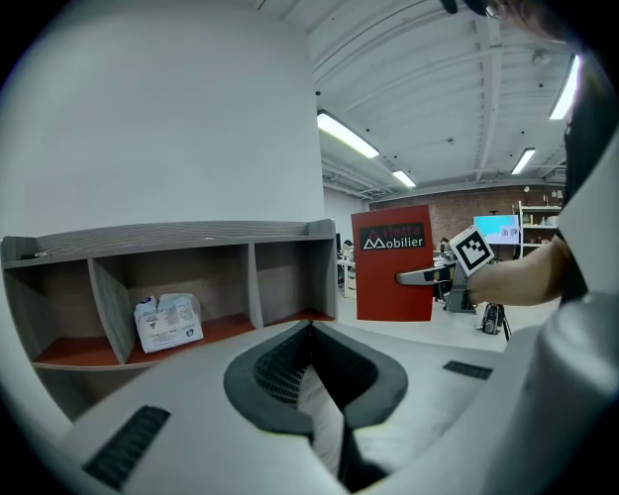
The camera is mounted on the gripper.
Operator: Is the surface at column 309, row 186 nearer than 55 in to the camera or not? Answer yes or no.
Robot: Yes
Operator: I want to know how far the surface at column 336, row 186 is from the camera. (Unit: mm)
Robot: 4079 mm
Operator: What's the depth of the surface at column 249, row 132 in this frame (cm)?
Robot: 39.8 cm
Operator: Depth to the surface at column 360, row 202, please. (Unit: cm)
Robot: 492.3 cm
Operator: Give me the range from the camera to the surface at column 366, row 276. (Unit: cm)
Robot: 32.0 cm
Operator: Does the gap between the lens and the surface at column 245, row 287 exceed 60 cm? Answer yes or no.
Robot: No
